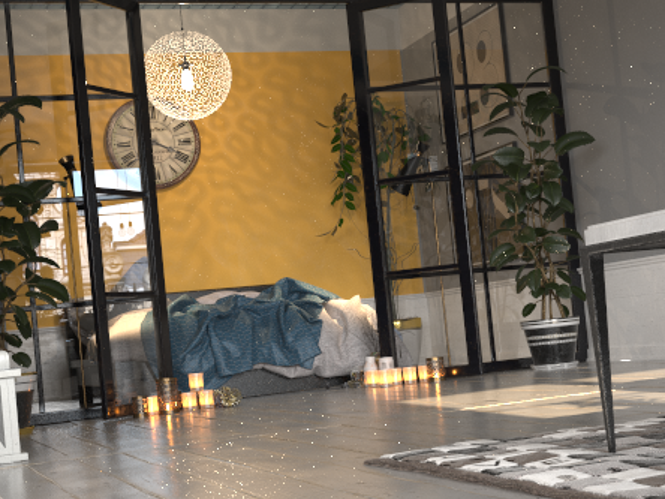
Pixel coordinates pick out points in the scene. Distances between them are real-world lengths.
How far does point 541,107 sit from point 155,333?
2611 millimetres

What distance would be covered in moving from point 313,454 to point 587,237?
127 centimetres

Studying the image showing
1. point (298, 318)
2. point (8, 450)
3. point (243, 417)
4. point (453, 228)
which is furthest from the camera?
point (298, 318)

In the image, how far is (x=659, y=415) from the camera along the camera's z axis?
3811mm

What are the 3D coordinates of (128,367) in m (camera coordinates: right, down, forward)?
(-1.09, 0.63, 7.18)

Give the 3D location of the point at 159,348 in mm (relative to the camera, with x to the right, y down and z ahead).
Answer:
(-957, 551, 7462)

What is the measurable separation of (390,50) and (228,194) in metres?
2.89

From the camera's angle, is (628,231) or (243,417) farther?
(243,417)

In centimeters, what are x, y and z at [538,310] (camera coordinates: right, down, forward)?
(130, 39, 827)

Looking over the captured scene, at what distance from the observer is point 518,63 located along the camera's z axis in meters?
8.39

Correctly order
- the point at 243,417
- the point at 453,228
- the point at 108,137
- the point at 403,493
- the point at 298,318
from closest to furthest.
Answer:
the point at 403,493 < the point at 243,417 < the point at 108,137 < the point at 453,228 < the point at 298,318

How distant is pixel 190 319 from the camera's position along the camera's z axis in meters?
8.16

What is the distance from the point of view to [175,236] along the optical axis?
10321 mm

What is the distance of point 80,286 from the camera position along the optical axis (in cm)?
743

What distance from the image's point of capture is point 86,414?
7.37 metres

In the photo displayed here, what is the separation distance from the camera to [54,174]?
7.44 meters

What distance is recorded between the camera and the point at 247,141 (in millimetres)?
10562

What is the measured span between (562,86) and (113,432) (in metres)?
3.96

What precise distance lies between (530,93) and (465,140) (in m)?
0.56

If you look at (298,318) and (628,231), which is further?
(298,318)

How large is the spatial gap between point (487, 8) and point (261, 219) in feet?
9.73

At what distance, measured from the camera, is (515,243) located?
27.1ft
